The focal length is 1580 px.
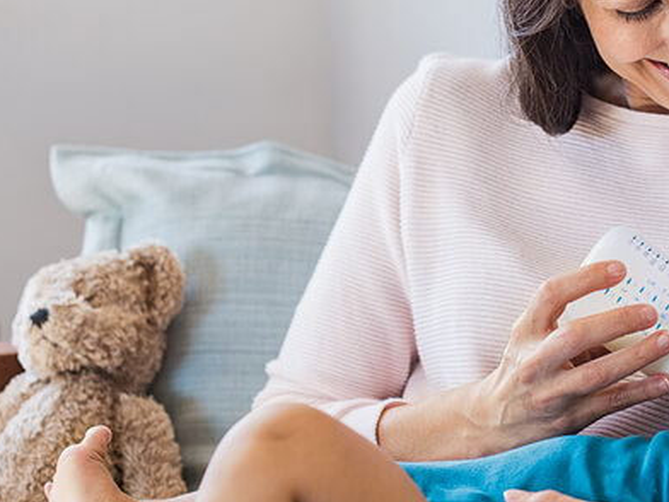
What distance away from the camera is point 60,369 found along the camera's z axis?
1705mm

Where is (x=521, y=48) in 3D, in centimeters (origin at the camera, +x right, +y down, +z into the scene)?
(17, -18, 140)

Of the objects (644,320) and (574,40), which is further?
(574,40)

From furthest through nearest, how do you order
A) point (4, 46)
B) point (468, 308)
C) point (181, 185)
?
point (4, 46) > point (181, 185) > point (468, 308)

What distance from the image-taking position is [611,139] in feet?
4.54

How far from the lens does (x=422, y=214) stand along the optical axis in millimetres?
1402

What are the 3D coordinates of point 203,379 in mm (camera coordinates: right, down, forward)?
(-145, 143, 1773)

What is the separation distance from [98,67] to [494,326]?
5.27ft

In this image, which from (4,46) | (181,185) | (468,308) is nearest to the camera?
(468,308)

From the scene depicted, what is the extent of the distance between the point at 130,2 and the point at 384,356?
5.03ft

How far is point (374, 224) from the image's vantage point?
1.43m

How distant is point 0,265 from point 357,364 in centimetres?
149

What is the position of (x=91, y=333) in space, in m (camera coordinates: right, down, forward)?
(-0.26, 0.09, 1.68)

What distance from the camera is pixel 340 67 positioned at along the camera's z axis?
2.92 meters

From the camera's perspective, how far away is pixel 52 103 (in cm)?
278

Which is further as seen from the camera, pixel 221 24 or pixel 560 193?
pixel 221 24

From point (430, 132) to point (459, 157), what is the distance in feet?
0.12

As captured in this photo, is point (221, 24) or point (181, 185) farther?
point (221, 24)

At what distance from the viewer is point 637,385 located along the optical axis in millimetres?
1189

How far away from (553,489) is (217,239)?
76 centimetres

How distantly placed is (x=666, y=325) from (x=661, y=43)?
26cm

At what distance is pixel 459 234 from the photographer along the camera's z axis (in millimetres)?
1379

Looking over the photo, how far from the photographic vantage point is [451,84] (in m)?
1.45
